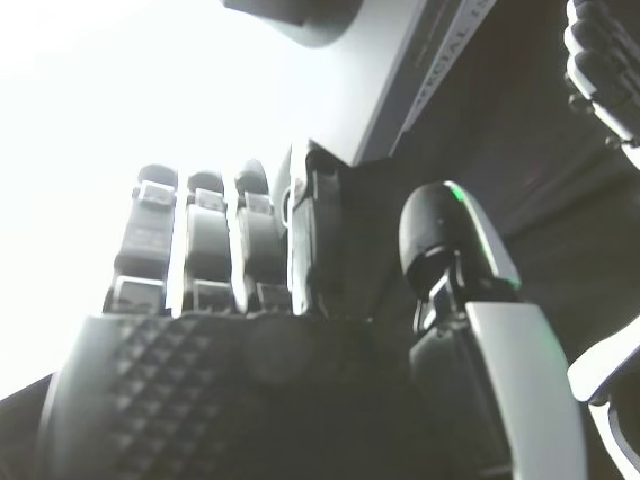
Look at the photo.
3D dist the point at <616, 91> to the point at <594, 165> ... 43.3 centimeters.
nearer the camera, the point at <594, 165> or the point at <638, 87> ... The point at <638, 87>.
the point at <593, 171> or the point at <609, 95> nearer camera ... The point at <609, 95>.
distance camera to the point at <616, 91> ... 23.9 centimeters.
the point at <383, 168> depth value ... 76.0 centimeters.
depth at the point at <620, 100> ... 24.1 centimeters.
